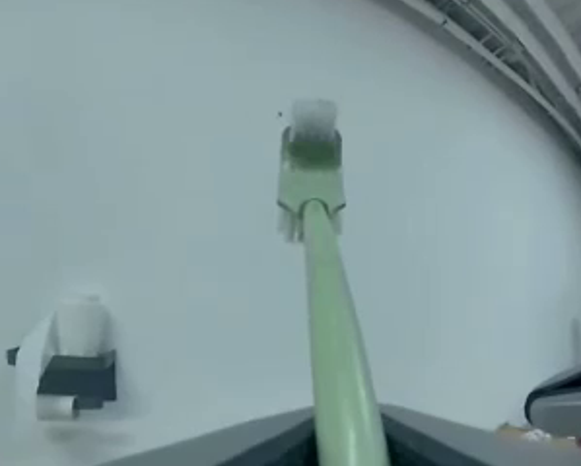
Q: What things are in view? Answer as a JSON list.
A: ["green long-handled tool", "white wall", "white paper roll", "black holder", "ceiling pipes"]
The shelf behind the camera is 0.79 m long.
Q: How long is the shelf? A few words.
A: 0.79 m long
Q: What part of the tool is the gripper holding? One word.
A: Handle
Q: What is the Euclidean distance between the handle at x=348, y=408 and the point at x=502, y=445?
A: about 4.9 centimeters
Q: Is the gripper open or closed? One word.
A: Closed
